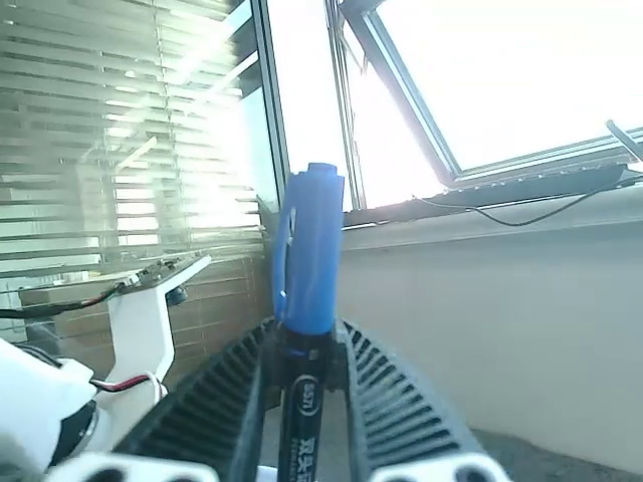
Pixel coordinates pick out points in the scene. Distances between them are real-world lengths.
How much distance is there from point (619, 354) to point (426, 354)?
246 mm

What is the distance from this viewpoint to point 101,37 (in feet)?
2.89

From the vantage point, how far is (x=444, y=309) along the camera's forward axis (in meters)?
0.60

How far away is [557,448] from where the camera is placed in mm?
511

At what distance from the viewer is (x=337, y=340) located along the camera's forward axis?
0.11m

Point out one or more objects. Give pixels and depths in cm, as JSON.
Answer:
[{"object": "blue pen", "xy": [306, 272], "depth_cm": 11.0}]

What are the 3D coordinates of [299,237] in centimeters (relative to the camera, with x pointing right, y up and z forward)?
(-0.8, 0.1, 10.9)

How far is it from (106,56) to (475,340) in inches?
33.17

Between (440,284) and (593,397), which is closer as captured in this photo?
(593,397)

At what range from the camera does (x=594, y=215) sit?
409 mm

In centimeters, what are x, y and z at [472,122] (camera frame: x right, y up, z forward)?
(20.0, 17.2, 65.5)

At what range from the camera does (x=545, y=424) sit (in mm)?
518

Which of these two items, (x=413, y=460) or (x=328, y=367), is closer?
(x=413, y=460)

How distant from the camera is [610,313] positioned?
1.465 ft

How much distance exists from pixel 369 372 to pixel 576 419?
493 millimetres

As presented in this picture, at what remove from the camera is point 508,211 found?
0.48 meters

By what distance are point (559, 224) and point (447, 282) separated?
0.18 meters

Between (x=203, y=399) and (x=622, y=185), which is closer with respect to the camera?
(x=203, y=399)
